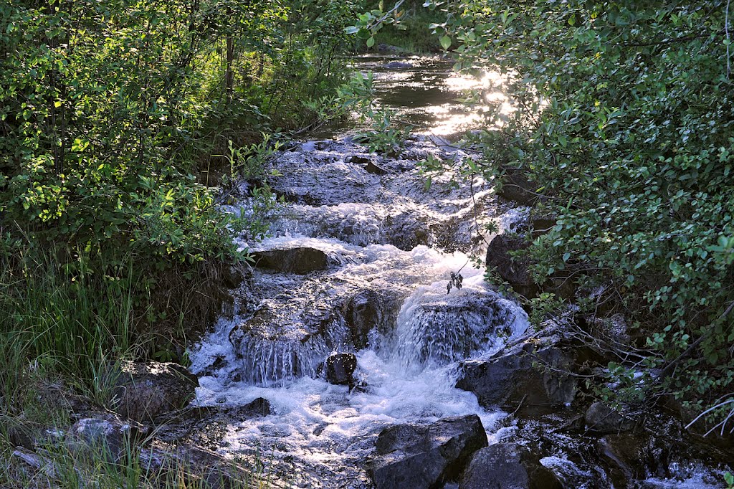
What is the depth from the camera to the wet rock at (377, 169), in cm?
1015.6
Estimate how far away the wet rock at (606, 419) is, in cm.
482.0
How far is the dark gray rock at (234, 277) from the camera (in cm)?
675.4
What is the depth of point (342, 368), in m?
6.133
